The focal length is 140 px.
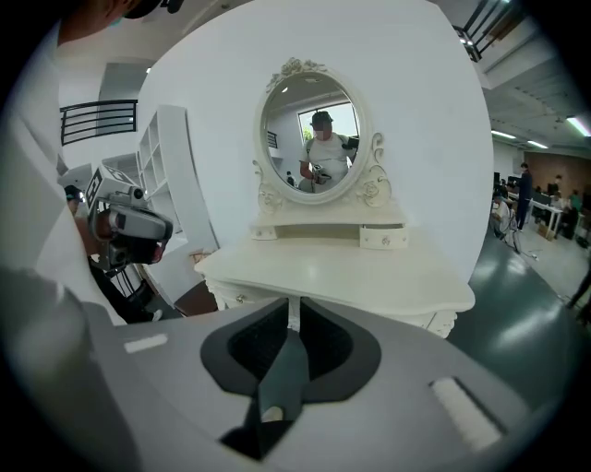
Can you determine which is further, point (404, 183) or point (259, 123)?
point (259, 123)

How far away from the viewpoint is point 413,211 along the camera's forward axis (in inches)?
20.96

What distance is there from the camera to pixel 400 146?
45.8cm

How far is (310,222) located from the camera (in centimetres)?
62.4

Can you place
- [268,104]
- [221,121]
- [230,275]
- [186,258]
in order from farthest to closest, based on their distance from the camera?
[186,258] > [221,121] > [268,104] > [230,275]

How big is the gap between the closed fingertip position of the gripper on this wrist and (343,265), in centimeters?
38.2

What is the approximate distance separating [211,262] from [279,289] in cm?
42.4

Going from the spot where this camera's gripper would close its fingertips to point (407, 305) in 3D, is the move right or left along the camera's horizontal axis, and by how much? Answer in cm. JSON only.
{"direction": "right", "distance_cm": 26.7}

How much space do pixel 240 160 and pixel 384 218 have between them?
0.862 meters

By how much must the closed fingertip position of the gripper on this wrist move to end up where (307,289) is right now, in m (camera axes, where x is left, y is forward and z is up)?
(-0.038, 0.270, -0.109)

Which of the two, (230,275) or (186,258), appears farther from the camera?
(186,258)

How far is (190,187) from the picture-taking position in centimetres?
102.7

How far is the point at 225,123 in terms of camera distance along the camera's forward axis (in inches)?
28.98

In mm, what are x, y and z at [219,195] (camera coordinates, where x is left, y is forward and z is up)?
(612, 1015, 294)

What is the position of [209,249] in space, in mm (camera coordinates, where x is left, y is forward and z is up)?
(732, 1064, -141)

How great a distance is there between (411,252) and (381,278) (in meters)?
0.196

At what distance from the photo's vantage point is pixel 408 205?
0.533 metres

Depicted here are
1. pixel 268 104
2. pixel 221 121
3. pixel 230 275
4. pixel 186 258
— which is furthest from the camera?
pixel 186 258

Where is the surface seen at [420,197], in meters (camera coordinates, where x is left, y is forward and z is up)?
(-0.564, 0.499, 0.159)

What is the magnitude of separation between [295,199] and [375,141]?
46.2 cm

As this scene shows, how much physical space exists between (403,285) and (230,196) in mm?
1086

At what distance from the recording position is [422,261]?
0.363 m

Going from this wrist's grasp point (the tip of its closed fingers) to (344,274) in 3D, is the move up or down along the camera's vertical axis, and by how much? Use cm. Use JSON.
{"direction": "down", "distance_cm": 7.5}

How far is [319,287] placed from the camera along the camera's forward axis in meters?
0.379

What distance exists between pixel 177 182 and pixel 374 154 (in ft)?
4.516

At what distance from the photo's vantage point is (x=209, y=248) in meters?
1.082

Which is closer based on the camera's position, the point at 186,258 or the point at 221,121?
the point at 221,121
